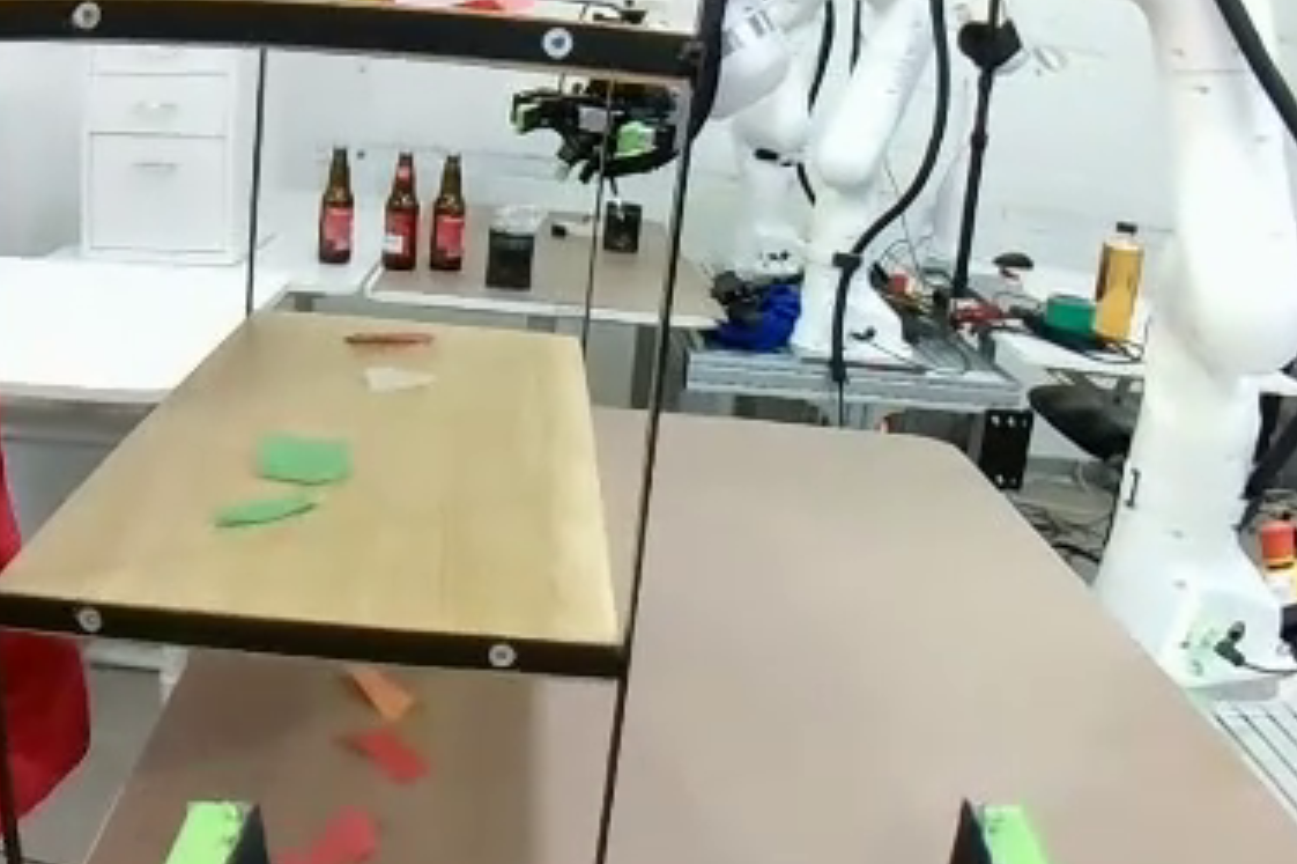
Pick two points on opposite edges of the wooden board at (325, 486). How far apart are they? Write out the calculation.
Real size ≈ 19.8 cm
Edge pixels: (98, 469), (603, 508)
Apparent size = √((603 - 98)² + (508 - 469)²) = 507 px
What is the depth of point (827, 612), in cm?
80.4
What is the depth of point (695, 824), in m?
0.567
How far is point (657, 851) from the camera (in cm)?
54.2
